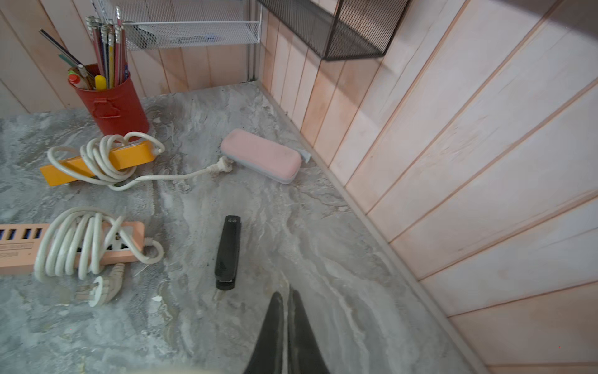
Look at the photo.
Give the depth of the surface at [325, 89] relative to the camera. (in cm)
approximately 47.0 centimetres
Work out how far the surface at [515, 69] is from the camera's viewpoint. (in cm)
approximately 22.9 centimetres
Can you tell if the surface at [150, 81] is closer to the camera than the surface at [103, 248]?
no
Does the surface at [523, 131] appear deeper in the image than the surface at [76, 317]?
no
